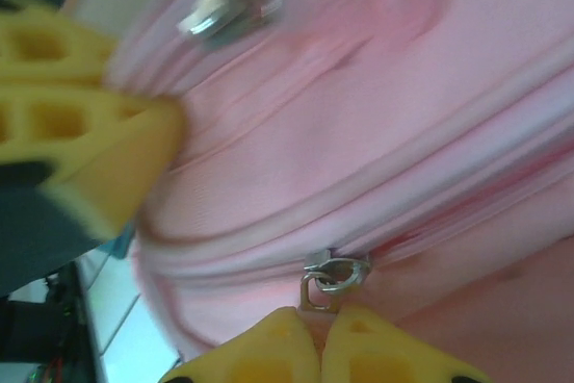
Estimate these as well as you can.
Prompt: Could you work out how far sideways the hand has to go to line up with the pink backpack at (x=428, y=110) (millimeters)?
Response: right: 19 mm

